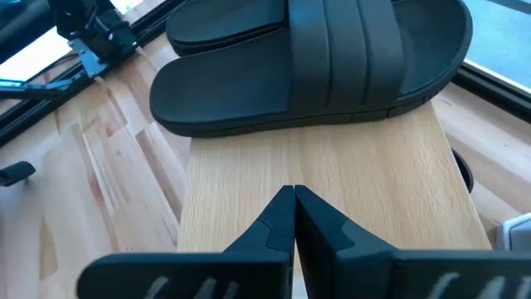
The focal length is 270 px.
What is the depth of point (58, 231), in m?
0.419
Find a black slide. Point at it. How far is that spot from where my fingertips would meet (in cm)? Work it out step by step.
Where the fingertips would meet: pixel (297, 196), depth ≈ 10.9 cm
Black slide: pixel (363, 56), depth ≈ 17.3 cm
Ahead = object depth − fingertip depth = 17.3 − 10.9 = 6.4 cm
Right of the fingertips ≈ 4.9 cm
Down from the fingertips ≈ -7.9 cm
Total distance = √(ahead² + right² + down²) = √(6.4² + 4.9² + (-7.9)²) = 11.3 cm
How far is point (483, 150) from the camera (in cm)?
29.9
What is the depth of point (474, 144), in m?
0.304
